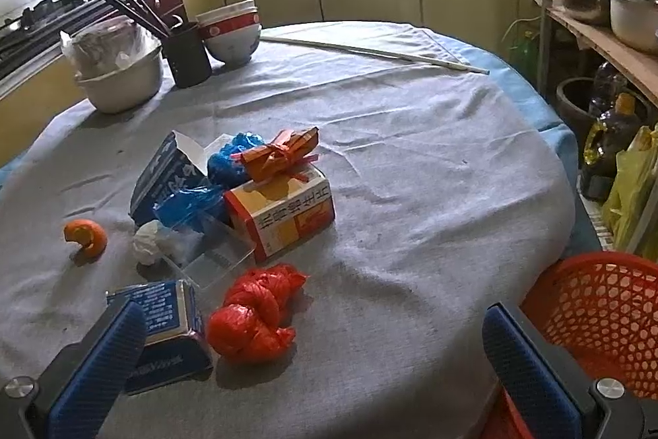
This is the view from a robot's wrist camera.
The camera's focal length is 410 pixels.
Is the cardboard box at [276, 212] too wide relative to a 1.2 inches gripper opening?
yes
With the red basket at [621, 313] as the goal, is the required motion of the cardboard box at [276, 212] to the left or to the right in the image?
right
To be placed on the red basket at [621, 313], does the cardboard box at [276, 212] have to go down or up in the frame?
down
